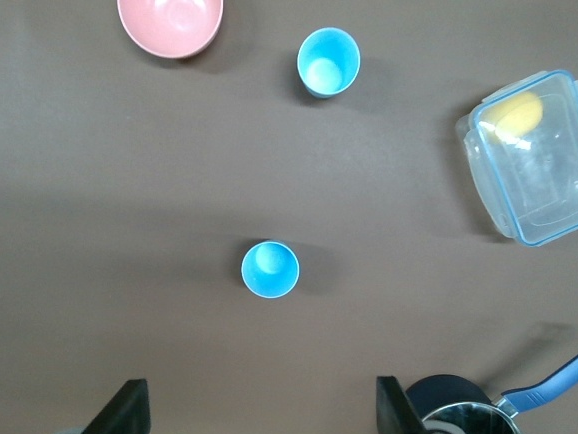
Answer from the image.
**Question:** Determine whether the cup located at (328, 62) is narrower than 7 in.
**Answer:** Yes

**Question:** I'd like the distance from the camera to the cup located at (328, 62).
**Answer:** Roughly 538 mm

